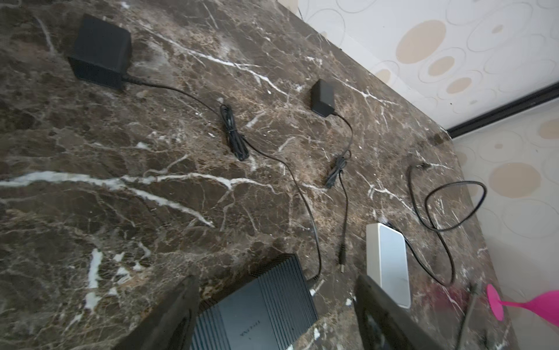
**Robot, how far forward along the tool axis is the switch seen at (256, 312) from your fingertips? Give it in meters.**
It's 0.045 metres.

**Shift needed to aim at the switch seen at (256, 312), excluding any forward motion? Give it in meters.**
Move 0.017 metres left and 0.097 metres down to align with the switch seen at (256, 312).

